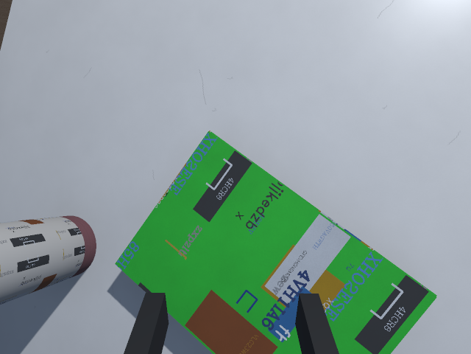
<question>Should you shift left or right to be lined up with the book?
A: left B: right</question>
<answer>B</answer>
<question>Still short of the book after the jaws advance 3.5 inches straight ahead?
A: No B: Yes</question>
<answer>A</answer>
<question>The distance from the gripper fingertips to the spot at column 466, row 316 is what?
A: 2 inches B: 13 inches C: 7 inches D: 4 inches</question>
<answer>C</answer>
